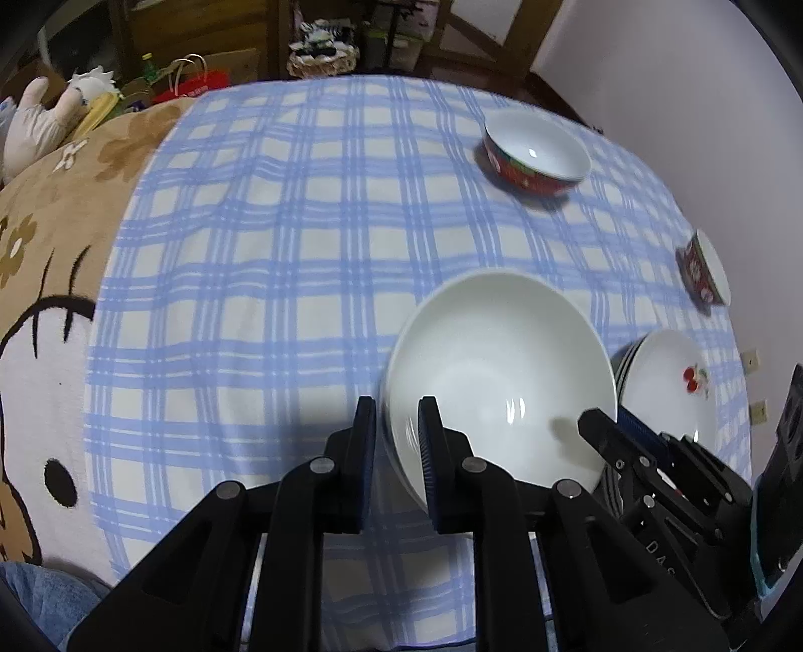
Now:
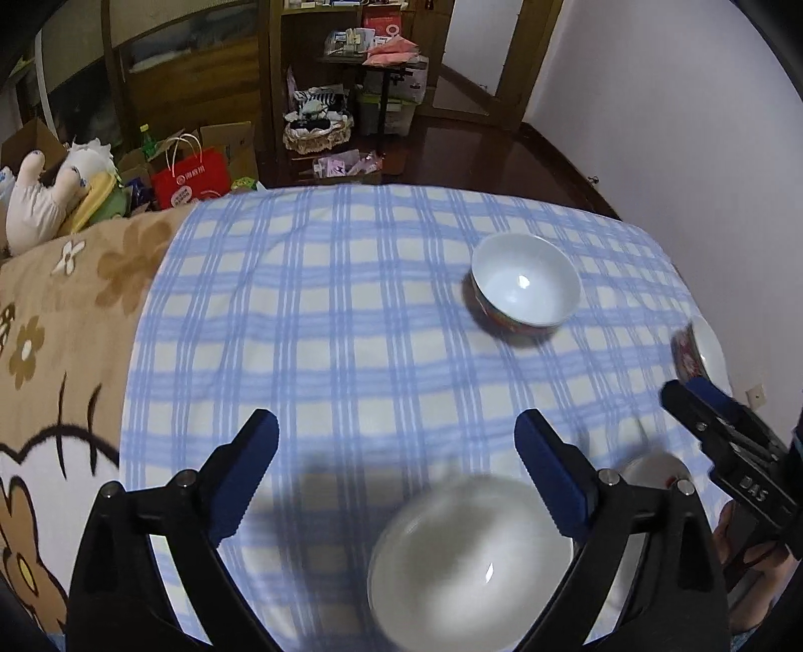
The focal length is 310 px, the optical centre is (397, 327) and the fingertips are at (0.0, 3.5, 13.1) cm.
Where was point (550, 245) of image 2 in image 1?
[560, 129]
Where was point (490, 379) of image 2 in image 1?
[506, 221]
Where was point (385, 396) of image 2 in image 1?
[398, 227]
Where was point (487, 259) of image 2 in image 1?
[500, 129]
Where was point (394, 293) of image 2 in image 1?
[407, 147]
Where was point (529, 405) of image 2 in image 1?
[546, 254]
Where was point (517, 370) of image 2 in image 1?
[531, 223]
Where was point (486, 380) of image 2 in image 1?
[503, 221]
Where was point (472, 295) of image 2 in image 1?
[484, 157]
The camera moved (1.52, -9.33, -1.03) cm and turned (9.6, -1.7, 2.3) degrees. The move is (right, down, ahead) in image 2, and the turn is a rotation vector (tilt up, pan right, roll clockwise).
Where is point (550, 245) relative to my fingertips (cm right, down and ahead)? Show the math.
Same point in image 1: (560, 129)
Lens distortion: too large to triangulate
Estimated depth: about 28.4 cm
Right of the camera: about 15.7 cm
Down from the camera: about -8.5 cm
From the fingertips = (right, down, depth) - fingertips = (15.7, -8.5, 28.4) - (0.0, 3.5, 13.1) = (15.7, -12.0, 15.3) cm
Is that point where the fingertips would close? no
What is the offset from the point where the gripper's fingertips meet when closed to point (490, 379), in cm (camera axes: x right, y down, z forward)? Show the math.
Same point in image 1: (506, 221)
Lens distortion: too large to triangulate
Estimated depth: about 25.1 cm
Right of the camera: about 7.8 cm
Down from the camera: about 4.4 cm
From the fingertips = (right, down, depth) - fingertips = (7.8, 4.4, 25.1) - (0.0, 3.5, 13.1) = (7.8, 0.9, 12.0) cm
Is that point where the fingertips would close? no
